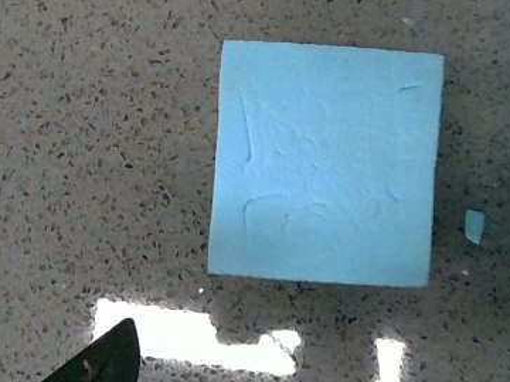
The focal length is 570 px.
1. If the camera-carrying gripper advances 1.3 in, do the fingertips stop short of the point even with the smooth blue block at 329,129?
yes
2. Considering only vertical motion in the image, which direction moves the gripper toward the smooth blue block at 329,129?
up
